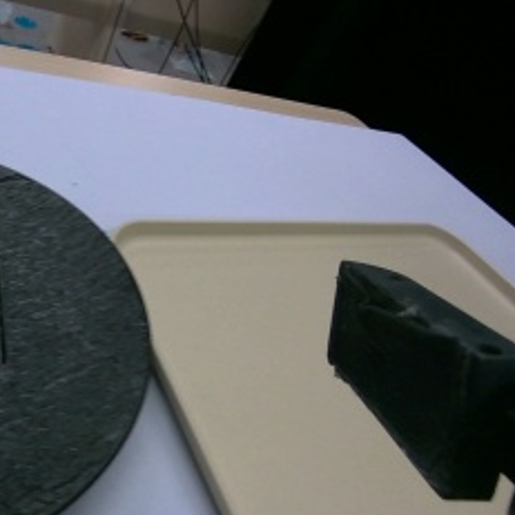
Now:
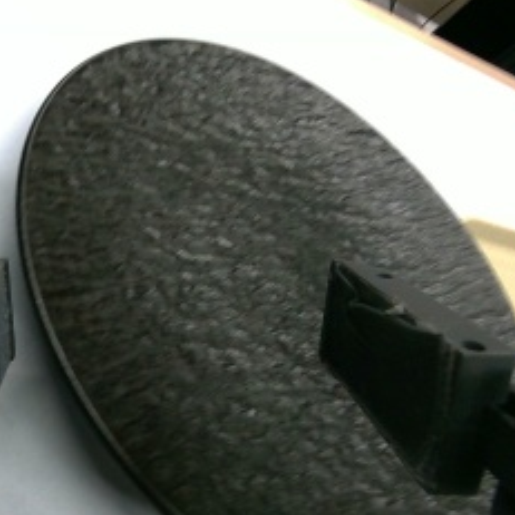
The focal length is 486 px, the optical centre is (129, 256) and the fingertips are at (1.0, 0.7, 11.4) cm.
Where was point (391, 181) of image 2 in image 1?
[38, 211]
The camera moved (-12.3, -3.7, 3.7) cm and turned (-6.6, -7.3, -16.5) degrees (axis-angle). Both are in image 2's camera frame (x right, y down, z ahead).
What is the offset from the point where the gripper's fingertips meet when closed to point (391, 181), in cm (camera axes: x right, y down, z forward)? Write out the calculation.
In image 1: (38, 211)
Lens distortion: small
Corrected for the turn = (38, 211) rotated by (6.6, 7.3, 16.5) degrees = (124, 140)
Disparity in x = 124 - 391 = -267 px
Pixels from centre = 124 - 129 = -5 px
Depth = (focal length * move right - pixels from centre * move ahead) / disparity = (486 * (-12.3) - (-5) * 3.7) / (-267) = (-5977.8 - (-18.5)) / (-267) = -5959.3 / (-267) = 22.3 cm
Right of the camera = (x - centre x) * depth / focal length = (391 - 129) * 22.3 / 486 = 12.0 cm
Down from the camera = (y - centre y) * depth / focal length = (181 - 256) * 22.3 / 486 = -3.4 cm
From the fingertips = (right, down, depth) - fingertips = (12.0, -3.4, 22.3) - (1.0, 0.7, 11.4) = (11.0, -4.1, 10.9) cm
Is that point where the fingertips would close? no
